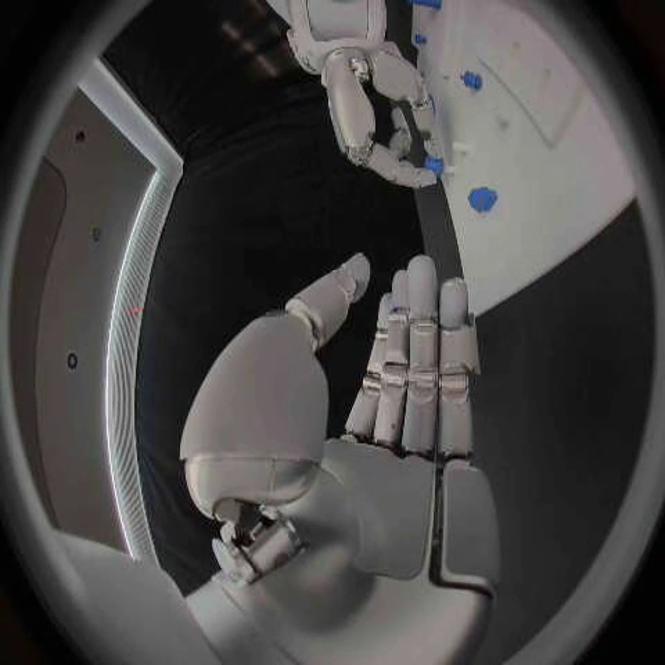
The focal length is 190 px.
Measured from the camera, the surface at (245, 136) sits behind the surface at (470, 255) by 87.9 cm.
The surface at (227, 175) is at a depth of 100.3 cm.
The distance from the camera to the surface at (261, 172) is 93.9 cm.
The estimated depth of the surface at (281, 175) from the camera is 90.2 cm.
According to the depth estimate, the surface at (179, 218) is 103.0 cm from the camera.
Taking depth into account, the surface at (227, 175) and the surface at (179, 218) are 47.4 cm apart.
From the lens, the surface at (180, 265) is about 92.0 cm away.
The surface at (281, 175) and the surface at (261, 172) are 17.0 cm apart.
